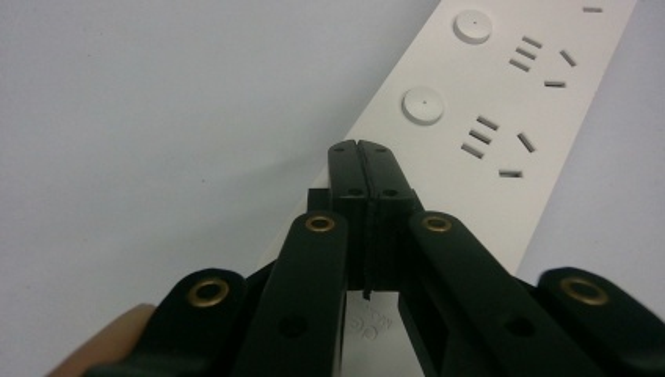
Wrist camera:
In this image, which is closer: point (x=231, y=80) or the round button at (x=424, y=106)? round button at (x=424, y=106)
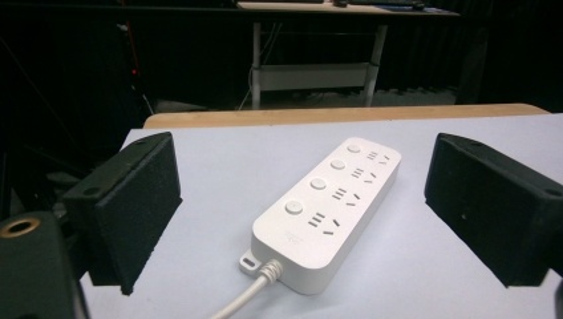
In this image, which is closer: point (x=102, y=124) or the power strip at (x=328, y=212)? power strip at (x=328, y=212)
